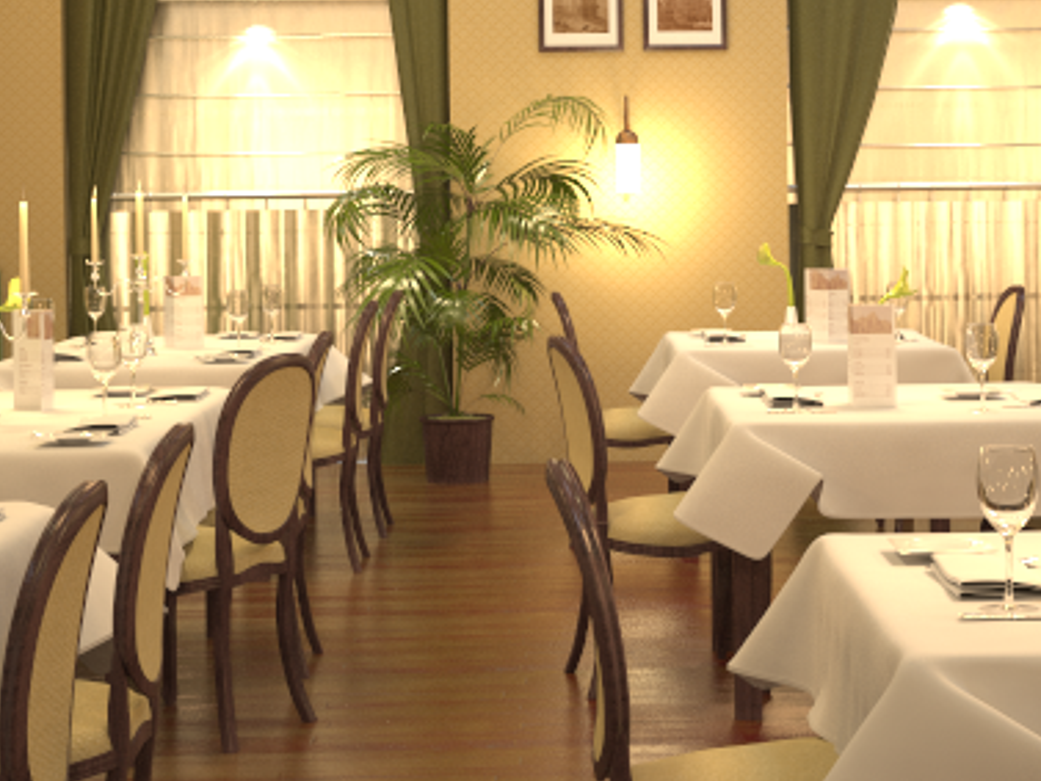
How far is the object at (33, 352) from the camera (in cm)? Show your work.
Edges: (34, 305), (33, 411)
Physical size ≈ 29.4 cm
Size in the image = √((34 - 33)² + (411 - 305)²) = 106 px
Focal length ≈ 2450 px
Depth = focal length × physical size / size in the image = 2450 × 29.4 / 106 = 679.5 cm
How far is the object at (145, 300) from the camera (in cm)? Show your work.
Edges: (143, 253), (150, 346)
Physical size ≈ 35.5 cm
Size in the image = √((150 - 143)² + (346 - 253)²) = 93 px
Depth = focal length × physical size / size in the image = 2450 × 35.5 / 93 = 935.2 cm
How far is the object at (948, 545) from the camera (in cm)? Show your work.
Edges: (883, 551), (998, 547)
Physical size ≈ 18.5 cm
Size in the image = √((998 - 883)² + (551 - 547)²) = 115 px
Depth = focal length × physical size / size in the image = 2450 × 18.5 / 115 = 394.1 cm
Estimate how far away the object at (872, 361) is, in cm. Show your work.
Edges: (872, 302), (872, 408)
Physical size ≈ 28.4 cm
Size in the image = 408 - 302 = 106 px
Depth = focal length × physical size / size in the image = 2450 × 28.4 / 106 = 656.4 cm
